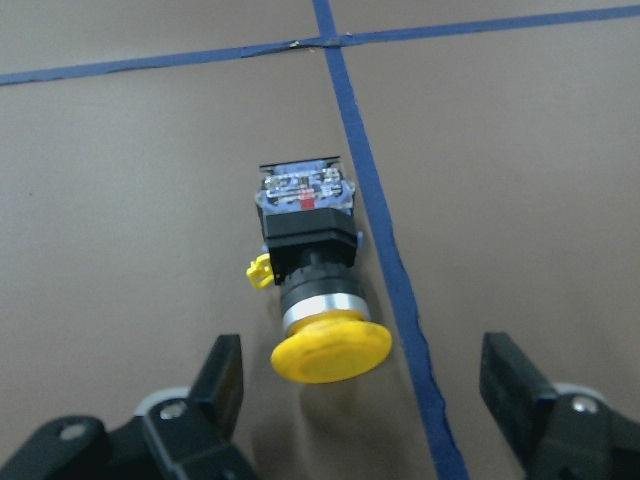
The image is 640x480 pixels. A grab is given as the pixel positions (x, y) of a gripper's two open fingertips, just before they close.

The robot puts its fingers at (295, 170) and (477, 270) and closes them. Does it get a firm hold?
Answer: No

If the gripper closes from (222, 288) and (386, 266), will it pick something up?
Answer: Yes

